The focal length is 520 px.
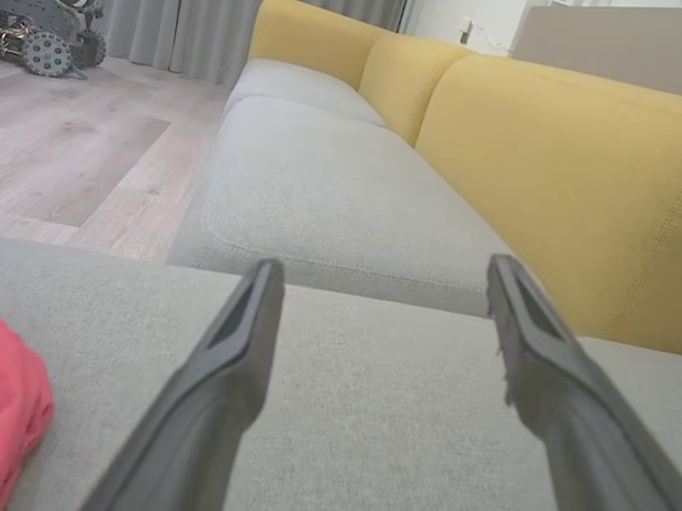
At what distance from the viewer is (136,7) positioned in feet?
10.77

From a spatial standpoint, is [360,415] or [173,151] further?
[173,151]

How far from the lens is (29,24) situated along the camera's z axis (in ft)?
8.28

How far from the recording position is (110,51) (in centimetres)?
336.4

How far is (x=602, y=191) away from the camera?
78.1 centimetres

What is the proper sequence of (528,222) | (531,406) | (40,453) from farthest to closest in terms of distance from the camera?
1. (528,222)
2. (40,453)
3. (531,406)

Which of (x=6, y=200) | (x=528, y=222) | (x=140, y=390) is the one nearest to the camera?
(x=140, y=390)

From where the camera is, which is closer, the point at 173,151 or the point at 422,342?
the point at 422,342

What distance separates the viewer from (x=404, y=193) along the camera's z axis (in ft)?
3.16

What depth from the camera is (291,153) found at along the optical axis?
3.278ft

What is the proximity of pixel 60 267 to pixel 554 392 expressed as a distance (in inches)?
17.98

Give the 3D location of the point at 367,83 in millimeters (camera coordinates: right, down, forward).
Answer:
(132, -850, 2520)

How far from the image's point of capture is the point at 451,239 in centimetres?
81.0

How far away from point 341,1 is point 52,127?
2.25 metres

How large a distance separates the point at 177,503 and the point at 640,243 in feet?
2.55

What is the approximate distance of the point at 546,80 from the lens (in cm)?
105.6

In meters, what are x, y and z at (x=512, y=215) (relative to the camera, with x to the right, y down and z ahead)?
(0.344, -0.080, 1.015)

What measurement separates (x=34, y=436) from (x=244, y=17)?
140.40 inches

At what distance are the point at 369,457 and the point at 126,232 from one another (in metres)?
1.14

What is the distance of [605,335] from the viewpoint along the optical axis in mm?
753

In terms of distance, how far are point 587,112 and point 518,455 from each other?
726 mm

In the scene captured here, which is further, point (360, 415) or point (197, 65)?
point (197, 65)

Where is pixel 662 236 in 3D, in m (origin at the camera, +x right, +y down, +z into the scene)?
(0.443, -0.025, 0.682)
